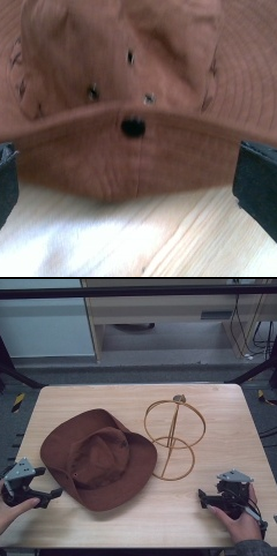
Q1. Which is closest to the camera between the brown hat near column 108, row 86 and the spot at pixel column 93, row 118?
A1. The spot at pixel column 93, row 118

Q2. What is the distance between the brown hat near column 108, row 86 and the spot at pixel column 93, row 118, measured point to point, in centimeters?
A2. 3.6 cm

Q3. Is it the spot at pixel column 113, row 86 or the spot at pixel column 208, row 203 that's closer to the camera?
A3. The spot at pixel column 113, row 86

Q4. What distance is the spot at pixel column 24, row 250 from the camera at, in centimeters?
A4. 13.5 cm

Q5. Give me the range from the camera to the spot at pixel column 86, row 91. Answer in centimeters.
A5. 15.2 cm

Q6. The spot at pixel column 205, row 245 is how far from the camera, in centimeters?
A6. 15.6 cm

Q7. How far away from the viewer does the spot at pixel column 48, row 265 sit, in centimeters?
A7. 13.3 cm

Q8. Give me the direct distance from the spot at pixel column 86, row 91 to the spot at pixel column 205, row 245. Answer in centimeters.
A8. 11.6 cm

